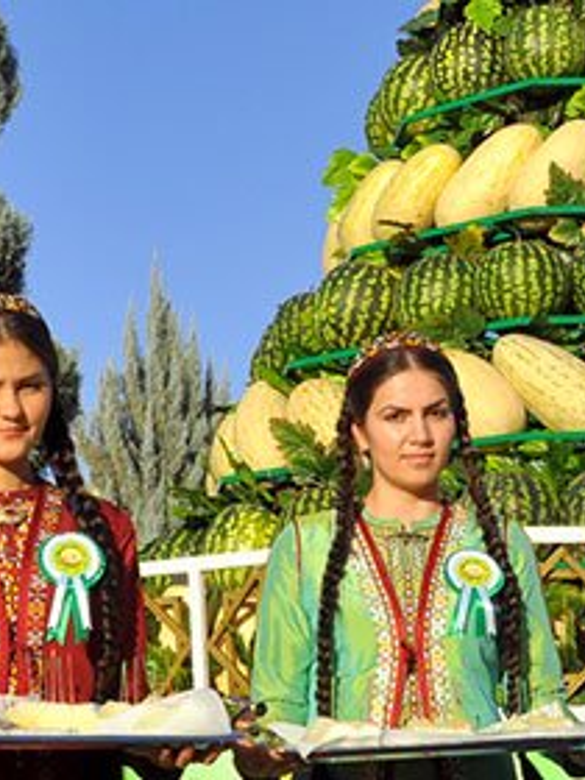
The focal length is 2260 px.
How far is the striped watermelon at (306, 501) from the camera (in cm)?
969.5
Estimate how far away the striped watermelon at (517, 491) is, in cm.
921.9
